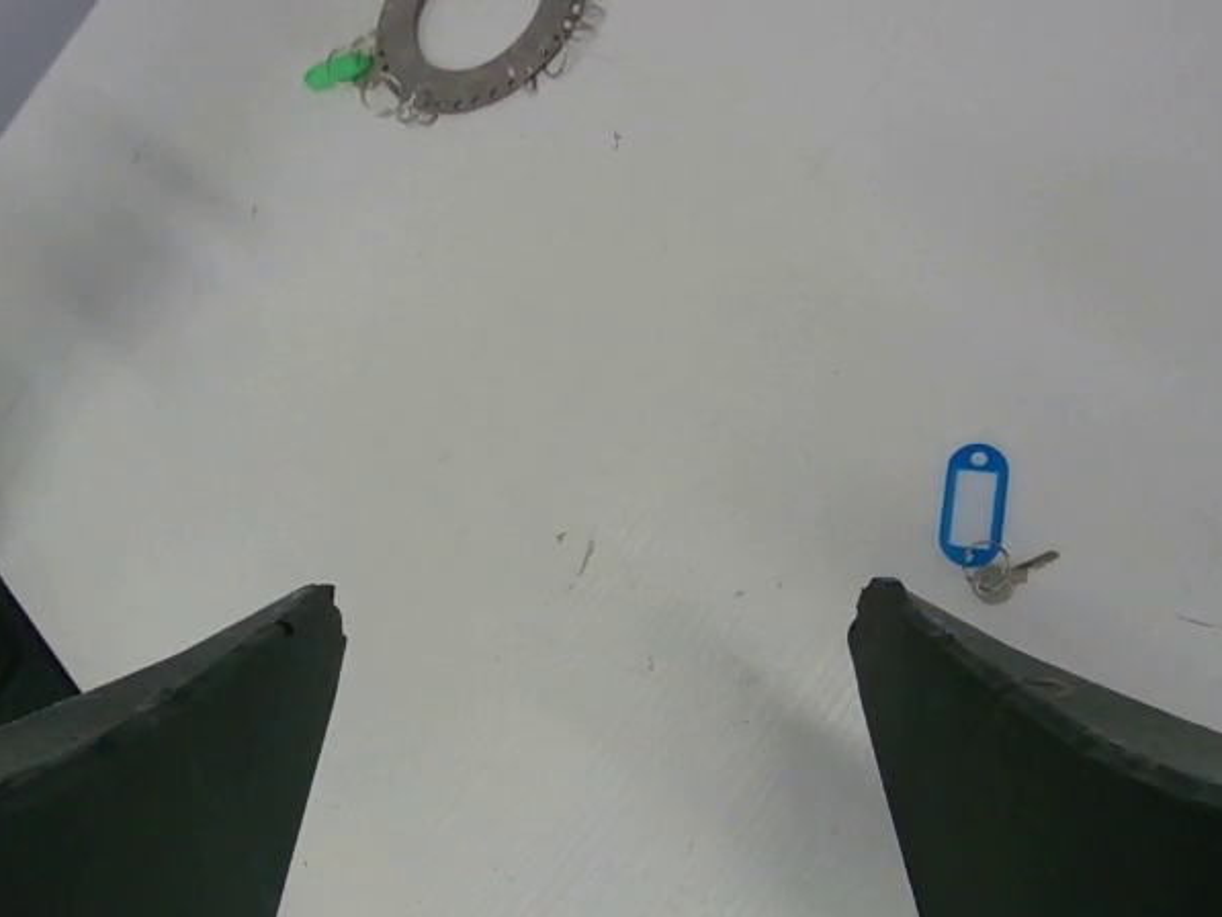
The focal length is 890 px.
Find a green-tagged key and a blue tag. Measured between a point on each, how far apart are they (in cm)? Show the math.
Green-tagged key: pixel (344, 66), depth ≈ 54.0 cm
Blue tag: pixel (979, 475), depth ≈ 34.1 cm
Gap across the image ≈ 39.9 cm
Depth gap = 54.0 - 34.1 = 19.9 cm
Straight-line distance = √(gap across the image² + depth gap²) = √(39.9² + 19.9²) = 44.6 cm
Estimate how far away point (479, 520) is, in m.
0.42
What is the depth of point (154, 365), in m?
0.54
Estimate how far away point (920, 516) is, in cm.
34.6
